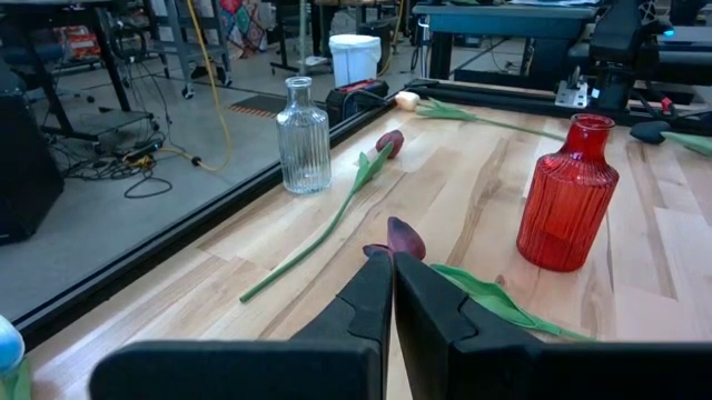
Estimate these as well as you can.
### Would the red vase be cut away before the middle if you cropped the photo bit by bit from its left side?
no

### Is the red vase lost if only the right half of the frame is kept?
no

